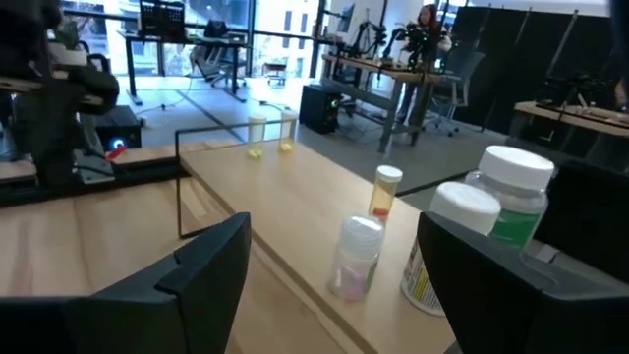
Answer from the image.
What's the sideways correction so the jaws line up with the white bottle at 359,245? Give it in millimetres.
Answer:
23 millimeters to the right.
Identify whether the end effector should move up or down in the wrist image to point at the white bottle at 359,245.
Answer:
Down.
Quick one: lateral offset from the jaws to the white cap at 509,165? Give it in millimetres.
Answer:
138 millimeters to the right.
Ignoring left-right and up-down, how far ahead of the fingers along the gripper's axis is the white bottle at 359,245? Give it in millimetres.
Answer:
Approximately 106 millimeters.
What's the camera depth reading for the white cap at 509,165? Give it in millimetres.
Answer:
Approximately 239 millimeters.
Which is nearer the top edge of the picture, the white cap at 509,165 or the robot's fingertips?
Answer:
The white cap at 509,165.
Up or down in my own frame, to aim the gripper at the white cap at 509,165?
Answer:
Down.
